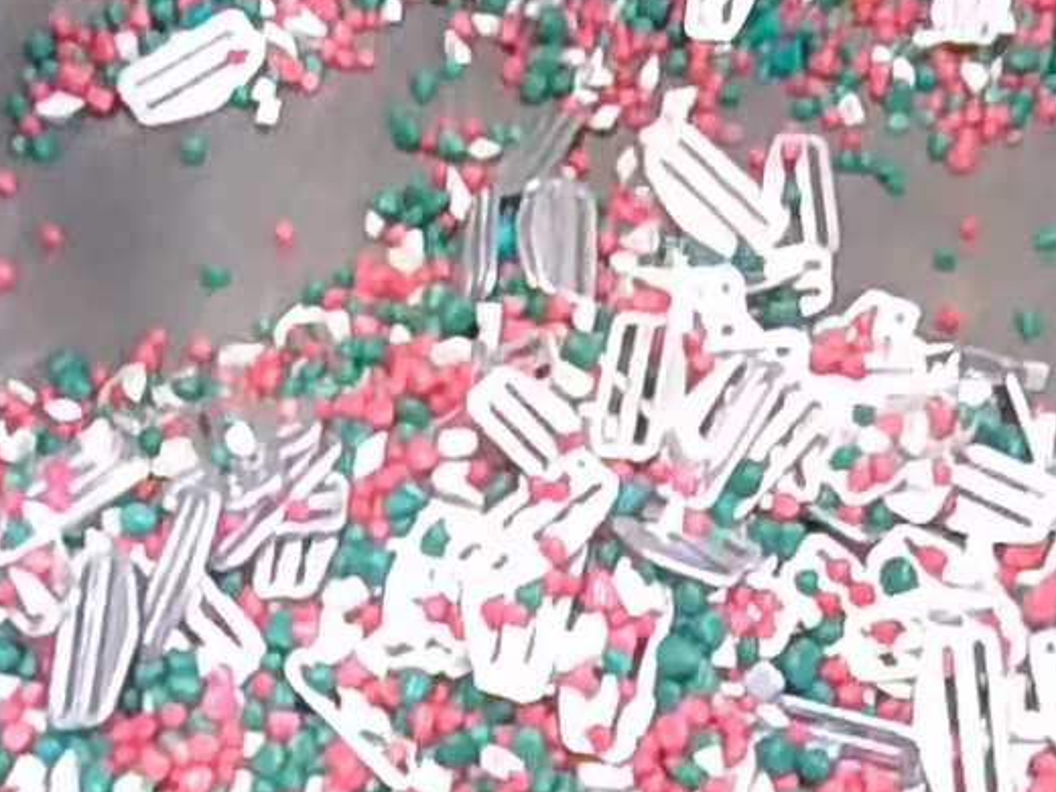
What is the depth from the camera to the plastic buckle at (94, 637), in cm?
49.5
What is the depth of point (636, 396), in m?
0.51
